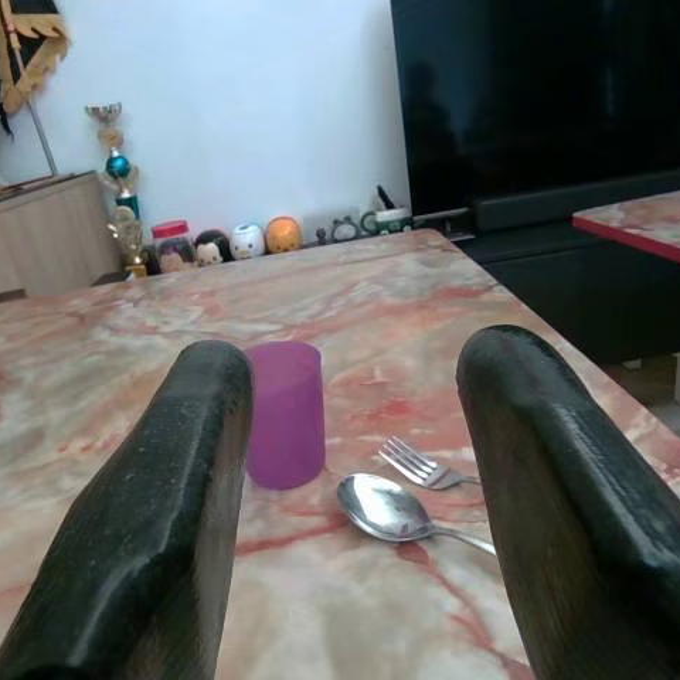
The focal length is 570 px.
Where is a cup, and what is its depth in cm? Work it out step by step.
Location: (284, 412)
Edges: (286, 342), (286, 489)
Size in pixels = 489 - 342 = 147 px
Actual size ≈ 9.9 cm
Distance from the camera = focal length * actual size / size in pixels = 570 * 9.9 / 147 = 38.4 cm
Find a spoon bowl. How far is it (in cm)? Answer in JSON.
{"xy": [378, 507], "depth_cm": 32.4}
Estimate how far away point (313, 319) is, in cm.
68.4
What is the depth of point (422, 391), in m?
0.479
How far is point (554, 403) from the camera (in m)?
0.078
